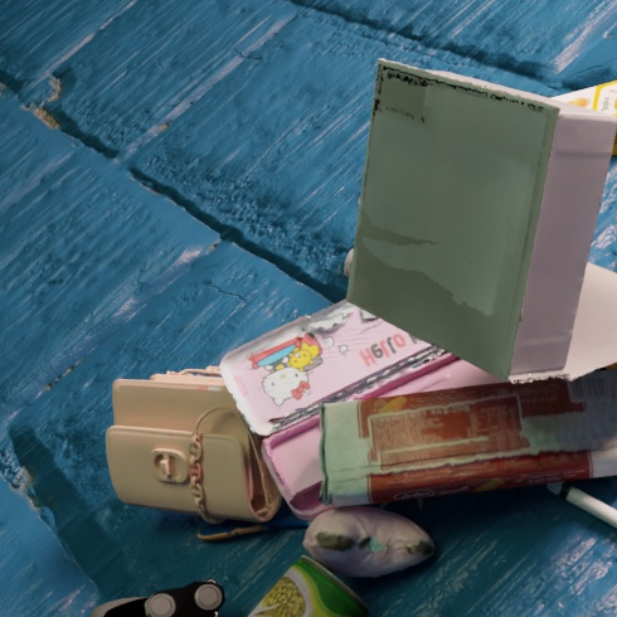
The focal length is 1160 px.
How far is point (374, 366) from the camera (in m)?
0.883
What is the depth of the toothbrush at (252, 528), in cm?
95.3
